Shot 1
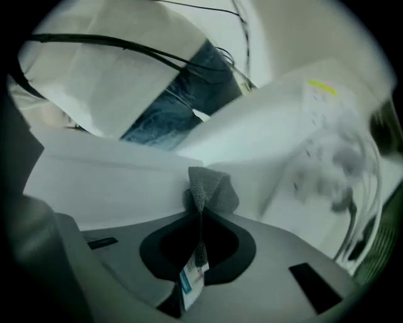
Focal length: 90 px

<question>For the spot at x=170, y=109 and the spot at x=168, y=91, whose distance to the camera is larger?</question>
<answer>The spot at x=170, y=109.</answer>
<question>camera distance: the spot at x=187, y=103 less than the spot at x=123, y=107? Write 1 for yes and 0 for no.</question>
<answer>0</answer>
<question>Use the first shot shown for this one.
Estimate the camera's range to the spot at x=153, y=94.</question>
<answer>14.4 cm.</answer>
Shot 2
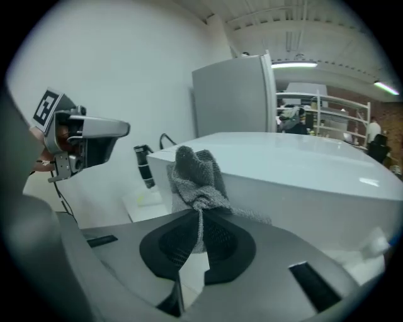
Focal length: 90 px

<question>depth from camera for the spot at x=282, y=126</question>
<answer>125.9 cm.</answer>
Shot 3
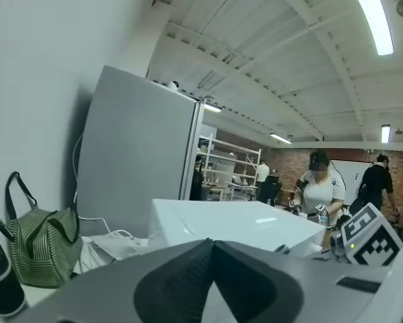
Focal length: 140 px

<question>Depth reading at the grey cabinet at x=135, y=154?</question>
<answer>77.0 cm.</answer>
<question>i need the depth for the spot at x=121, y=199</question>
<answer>73.5 cm.</answer>
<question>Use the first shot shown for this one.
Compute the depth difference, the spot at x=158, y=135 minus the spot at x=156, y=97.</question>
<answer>8.6 cm.</answer>
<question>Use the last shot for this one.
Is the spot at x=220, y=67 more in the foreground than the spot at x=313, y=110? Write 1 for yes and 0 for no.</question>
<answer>1</answer>
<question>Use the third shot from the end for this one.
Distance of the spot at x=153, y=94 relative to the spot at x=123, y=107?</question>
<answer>6.4 cm.</answer>
